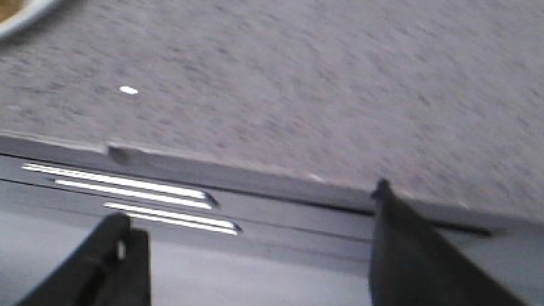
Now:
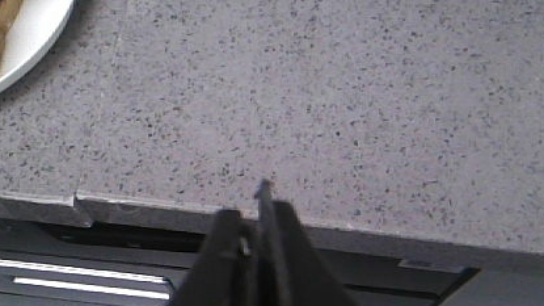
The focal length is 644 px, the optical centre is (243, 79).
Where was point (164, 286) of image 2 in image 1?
[204, 200]
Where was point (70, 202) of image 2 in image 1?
[101, 150]
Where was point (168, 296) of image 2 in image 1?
[208, 206]
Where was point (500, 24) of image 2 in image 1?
out of view
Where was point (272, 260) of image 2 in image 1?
on the gripper
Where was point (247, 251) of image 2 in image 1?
on the gripper
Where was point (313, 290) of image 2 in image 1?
on the gripper
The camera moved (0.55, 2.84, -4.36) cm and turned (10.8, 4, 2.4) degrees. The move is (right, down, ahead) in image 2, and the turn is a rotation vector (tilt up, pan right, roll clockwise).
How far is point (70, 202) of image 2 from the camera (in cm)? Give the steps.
Match in image 1: (101, 150)
Lens distortion: small
Without the rotation = (101, 150) rotated by (-10.8, -4, -2.4) degrees = (52, 287)
Shift in y = 287 - 202 = 85 px
Pixels from centre = 287 - 79 = 208 px
Depth = (focal length * move down - pixels from centre * move ahead) / shift = (644 * 2.84 - 208 * (-4.36)) / 85 = (1828.96 - (-906.88)) / 85 = 2735.84 / 85 = 32.2 cm
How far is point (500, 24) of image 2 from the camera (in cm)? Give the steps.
Match in image 1: out of view, so can't triangulate
Estimated depth: about 36.1 cm
